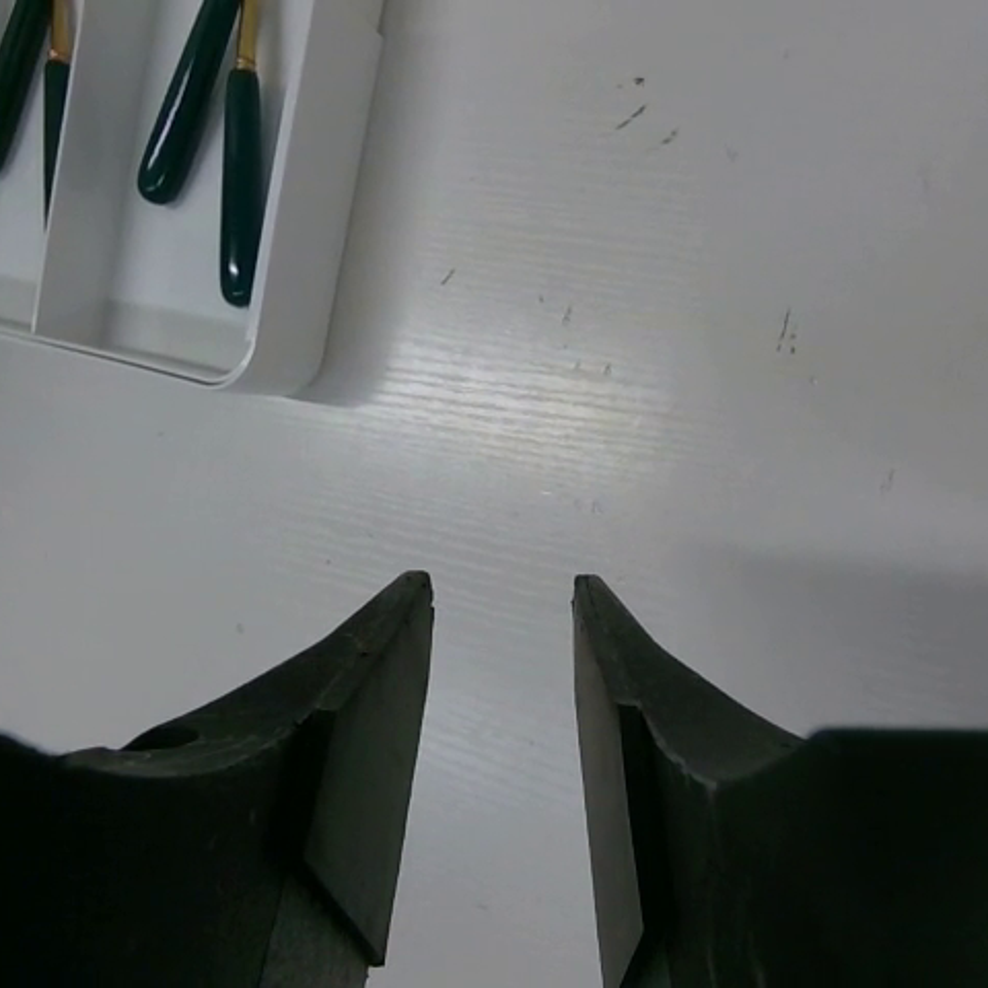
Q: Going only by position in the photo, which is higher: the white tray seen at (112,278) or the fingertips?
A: the white tray seen at (112,278)
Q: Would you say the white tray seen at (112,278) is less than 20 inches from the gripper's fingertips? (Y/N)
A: Y
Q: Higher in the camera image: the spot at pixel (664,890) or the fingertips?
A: the fingertips
